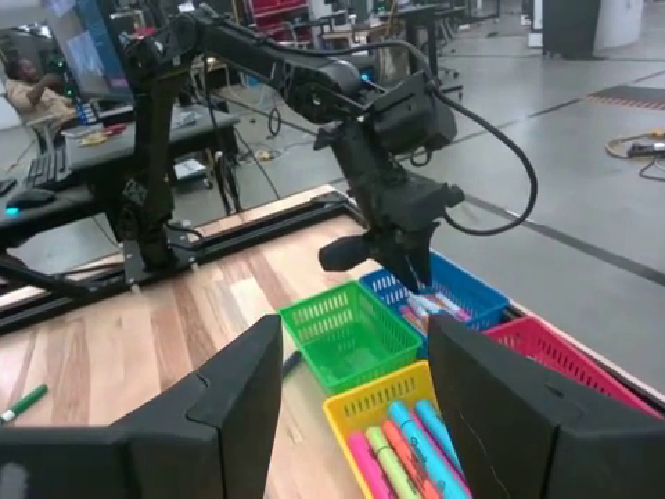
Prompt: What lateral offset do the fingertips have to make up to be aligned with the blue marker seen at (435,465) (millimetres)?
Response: Something like 91 mm to the right.

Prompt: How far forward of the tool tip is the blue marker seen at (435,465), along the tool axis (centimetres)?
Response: 18.5 cm in the pointing direction.

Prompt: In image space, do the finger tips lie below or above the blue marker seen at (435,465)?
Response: In the picture, the finger tips are above the blue marker seen at (435,465).

